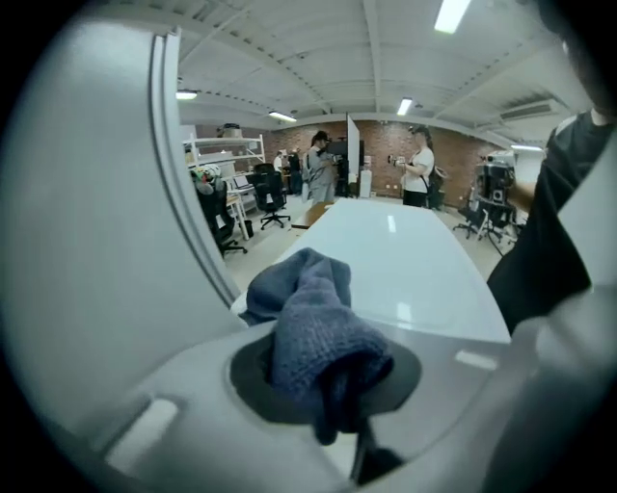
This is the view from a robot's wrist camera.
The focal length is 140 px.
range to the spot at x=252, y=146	319.0 centimeters
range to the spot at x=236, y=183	250.3 centimeters
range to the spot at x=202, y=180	111.6 centimeters
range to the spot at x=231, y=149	365.9 centimeters
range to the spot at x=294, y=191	453.7 centimeters
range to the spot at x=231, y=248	187.4 centimeters
